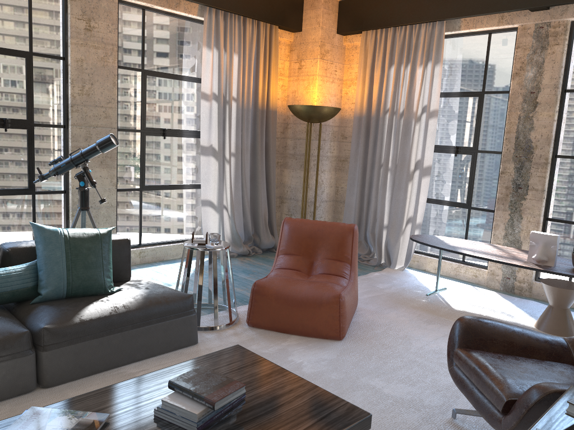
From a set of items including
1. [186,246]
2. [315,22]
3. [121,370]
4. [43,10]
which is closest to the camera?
[121,370]

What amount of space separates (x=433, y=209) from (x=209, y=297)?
9.80 ft

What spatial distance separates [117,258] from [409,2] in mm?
4255

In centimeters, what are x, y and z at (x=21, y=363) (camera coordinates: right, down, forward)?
(-141, 79, 264)

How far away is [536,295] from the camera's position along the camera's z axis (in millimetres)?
5022

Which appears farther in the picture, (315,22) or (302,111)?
(315,22)

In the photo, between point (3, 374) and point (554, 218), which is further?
point (554, 218)

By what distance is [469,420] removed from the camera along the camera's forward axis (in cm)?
269

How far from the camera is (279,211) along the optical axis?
6827 mm

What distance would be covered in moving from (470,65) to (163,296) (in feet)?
13.5

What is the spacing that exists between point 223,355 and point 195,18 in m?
4.18

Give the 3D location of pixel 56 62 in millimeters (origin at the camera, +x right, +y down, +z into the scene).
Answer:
(-2123, -1409, 4586)

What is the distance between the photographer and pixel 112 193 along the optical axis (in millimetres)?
5088

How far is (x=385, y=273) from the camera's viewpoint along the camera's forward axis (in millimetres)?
5626

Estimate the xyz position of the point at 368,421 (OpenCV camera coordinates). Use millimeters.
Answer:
(344, 871, 2095)

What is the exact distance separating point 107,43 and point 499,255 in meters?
4.17

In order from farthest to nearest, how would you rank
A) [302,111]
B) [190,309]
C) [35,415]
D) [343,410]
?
[302,111] > [190,309] > [343,410] > [35,415]

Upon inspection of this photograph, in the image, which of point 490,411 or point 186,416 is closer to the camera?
point 186,416

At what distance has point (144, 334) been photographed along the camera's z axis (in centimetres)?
313

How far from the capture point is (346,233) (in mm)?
4183

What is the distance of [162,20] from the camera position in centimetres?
527

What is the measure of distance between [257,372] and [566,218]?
3.82 metres

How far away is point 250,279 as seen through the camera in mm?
5089
